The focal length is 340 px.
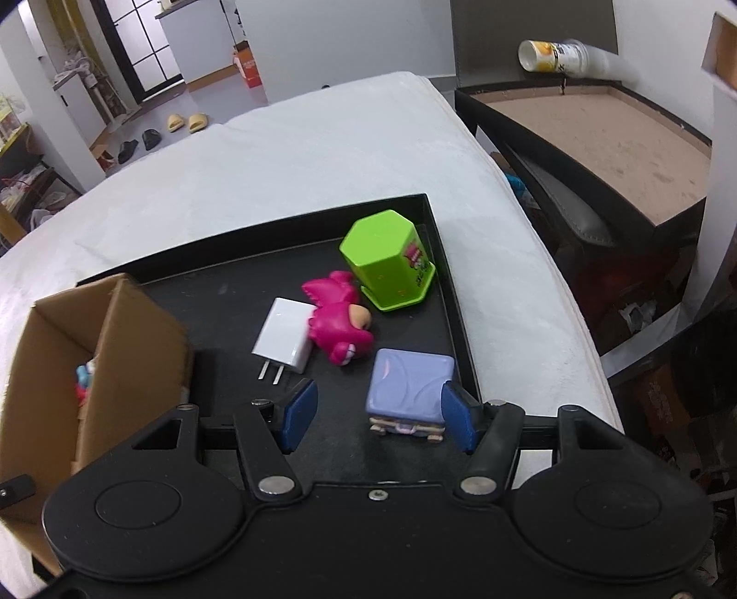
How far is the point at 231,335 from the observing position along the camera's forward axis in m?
0.260

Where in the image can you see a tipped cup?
(552, 57)

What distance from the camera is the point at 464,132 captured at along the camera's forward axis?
36.8 centimetres

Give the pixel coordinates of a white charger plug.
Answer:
(283, 341)

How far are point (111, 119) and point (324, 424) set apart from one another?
11.189 ft

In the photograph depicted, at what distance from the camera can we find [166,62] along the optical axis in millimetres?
2008

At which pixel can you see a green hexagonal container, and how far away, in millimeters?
(387, 260), 210 millimeters

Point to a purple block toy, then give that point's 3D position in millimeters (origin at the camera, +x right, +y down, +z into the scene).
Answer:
(408, 392), at (16, 46, 177)

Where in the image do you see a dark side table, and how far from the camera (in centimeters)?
(599, 138), 37.6 centimeters

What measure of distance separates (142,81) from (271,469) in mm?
3572

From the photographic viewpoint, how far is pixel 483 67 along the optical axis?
1.631ft

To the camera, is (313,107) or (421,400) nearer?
(421,400)

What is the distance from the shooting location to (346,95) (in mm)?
455

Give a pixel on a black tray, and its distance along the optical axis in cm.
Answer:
(414, 326), 24.1 cm

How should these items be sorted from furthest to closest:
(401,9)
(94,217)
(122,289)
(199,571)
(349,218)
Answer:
(401,9)
(94,217)
(349,218)
(122,289)
(199,571)

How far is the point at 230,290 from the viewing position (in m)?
0.283

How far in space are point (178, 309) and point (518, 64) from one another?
0.671 metres

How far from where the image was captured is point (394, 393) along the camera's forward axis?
17.7 centimetres

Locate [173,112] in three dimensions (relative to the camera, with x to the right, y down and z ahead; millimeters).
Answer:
(-1408, -1327, 1794)

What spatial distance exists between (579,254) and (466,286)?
0.154m

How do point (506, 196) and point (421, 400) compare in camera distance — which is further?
point (506, 196)

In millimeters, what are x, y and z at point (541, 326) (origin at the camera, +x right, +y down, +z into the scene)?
(115, 15, 223)

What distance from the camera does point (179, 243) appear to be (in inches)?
13.47
